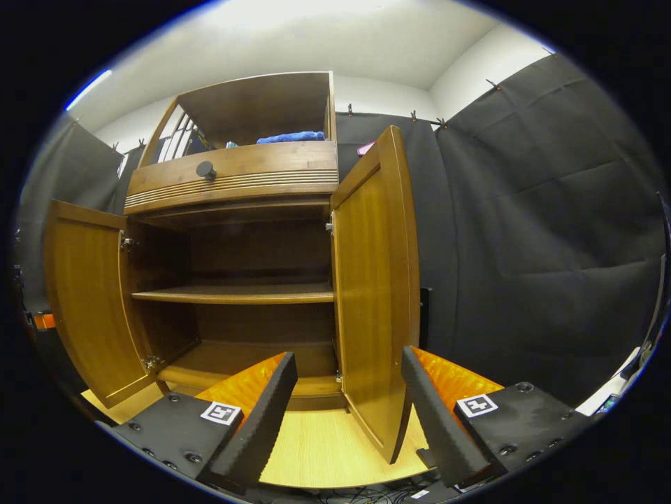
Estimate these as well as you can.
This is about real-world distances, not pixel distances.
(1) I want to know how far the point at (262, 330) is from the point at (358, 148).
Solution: about 1151 mm
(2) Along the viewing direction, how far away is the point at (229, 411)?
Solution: about 60 mm
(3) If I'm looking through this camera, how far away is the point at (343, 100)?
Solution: about 1294 mm
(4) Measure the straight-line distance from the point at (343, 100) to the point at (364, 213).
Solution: about 1564 mm
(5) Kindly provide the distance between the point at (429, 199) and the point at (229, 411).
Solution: about 1280 mm
